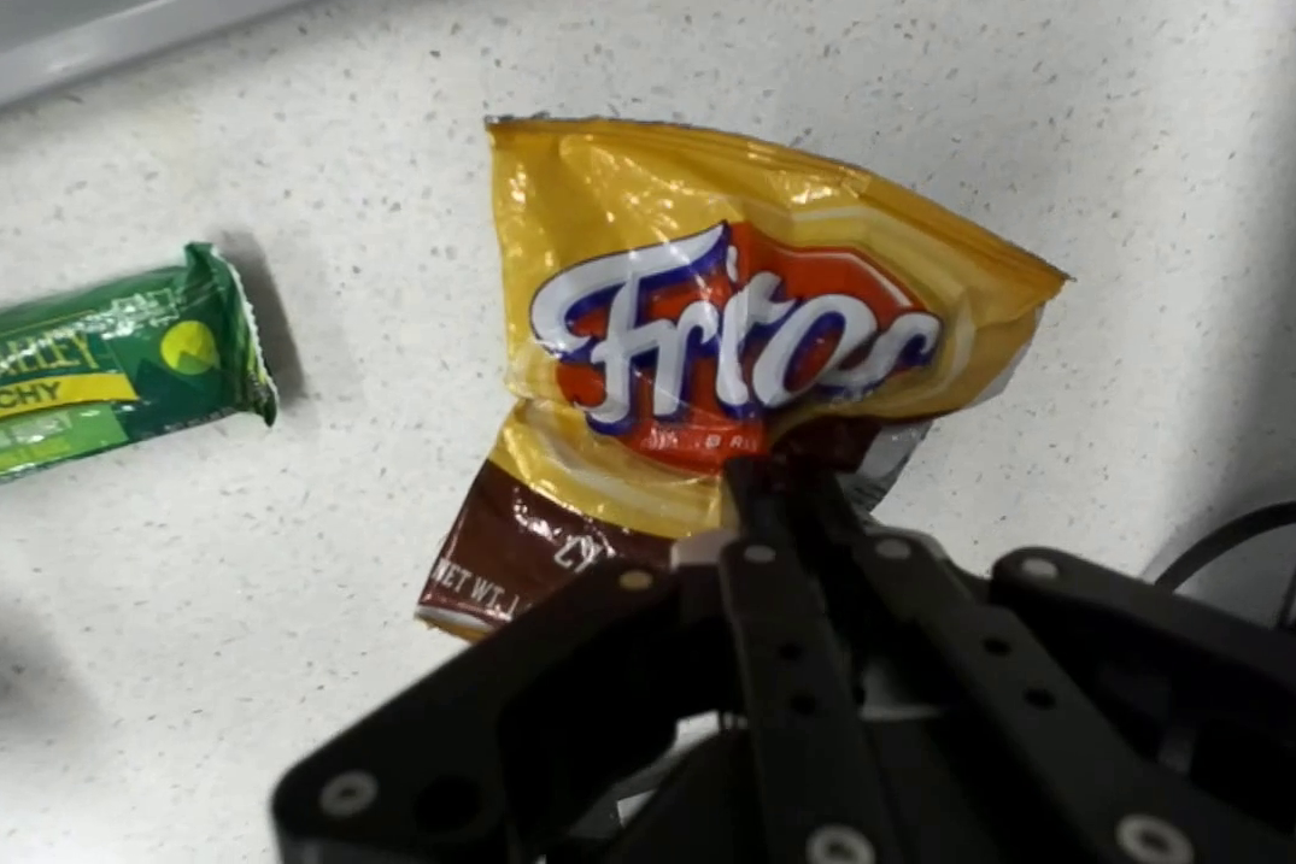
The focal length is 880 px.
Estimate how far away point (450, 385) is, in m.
0.27
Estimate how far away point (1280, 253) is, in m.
0.33
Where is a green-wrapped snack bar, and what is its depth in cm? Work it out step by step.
Pixel: (4, 392)
Endpoints: (18, 307), (58, 462)
Size in the image = √((58 − 18)² + (462 − 307)²) = 160 px
True size ≈ 4.1 cm
Depth = focal length × true size / size in the image = 880 × 4.1 / 160 = 22.5 cm
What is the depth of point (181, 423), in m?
0.24
